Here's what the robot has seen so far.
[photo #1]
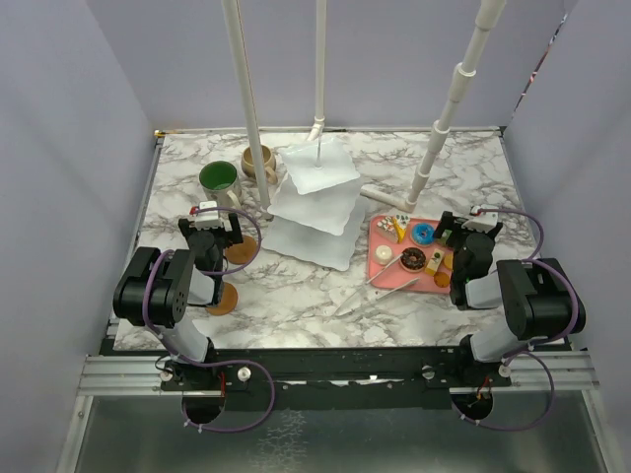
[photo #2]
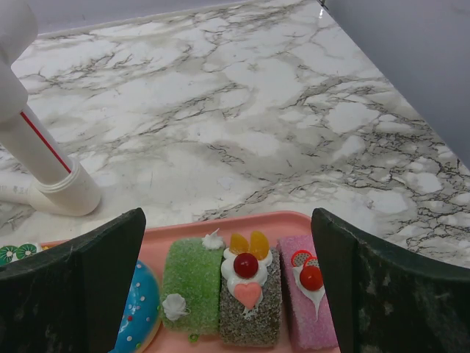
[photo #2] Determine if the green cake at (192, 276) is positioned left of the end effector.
Yes
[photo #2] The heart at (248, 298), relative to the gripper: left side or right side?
For alignment with the heart at (248, 298), the direction of travel is right.
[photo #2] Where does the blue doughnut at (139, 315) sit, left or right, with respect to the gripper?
To grasp the blue doughnut at (139, 315), the jaws have to slide left.
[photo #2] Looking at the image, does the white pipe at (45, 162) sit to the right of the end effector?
No
